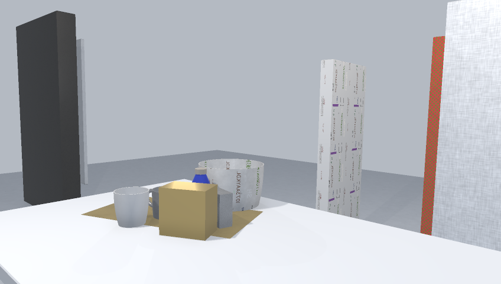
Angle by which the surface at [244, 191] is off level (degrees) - 84°
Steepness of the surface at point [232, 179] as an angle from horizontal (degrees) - 88°
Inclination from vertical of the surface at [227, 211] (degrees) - 0°
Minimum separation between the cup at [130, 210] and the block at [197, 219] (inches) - 2.3 inches
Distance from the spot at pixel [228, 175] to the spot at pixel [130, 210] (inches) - 10.2 inches
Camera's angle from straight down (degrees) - 84°
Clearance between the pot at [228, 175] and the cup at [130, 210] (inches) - 6.4 inches
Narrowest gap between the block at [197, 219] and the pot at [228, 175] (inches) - 5.1 inches
